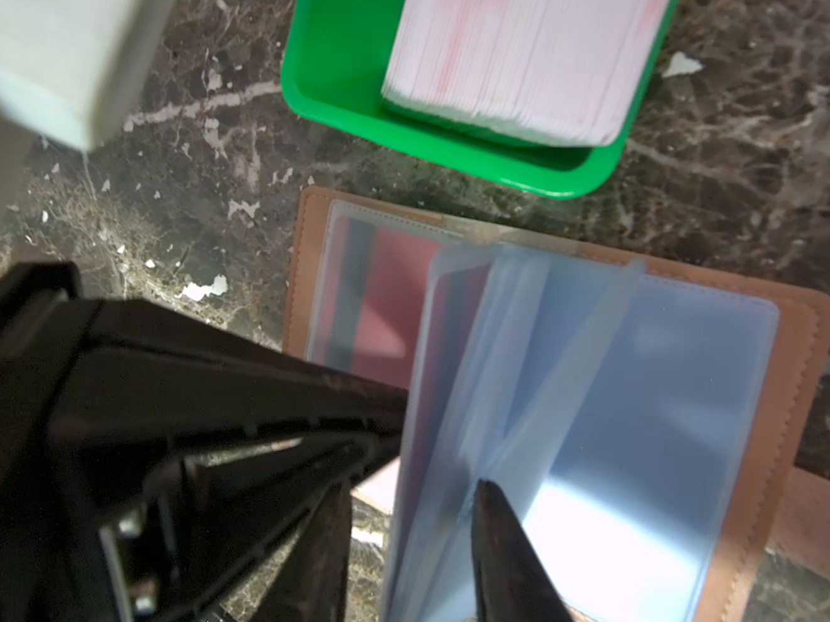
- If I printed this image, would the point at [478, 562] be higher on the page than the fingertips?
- No.
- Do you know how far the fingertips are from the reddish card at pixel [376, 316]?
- 7.4 centimetres.
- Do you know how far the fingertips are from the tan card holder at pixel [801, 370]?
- 10.3 centimetres.
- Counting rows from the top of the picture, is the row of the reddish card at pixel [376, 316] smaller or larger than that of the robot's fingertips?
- Smaller.
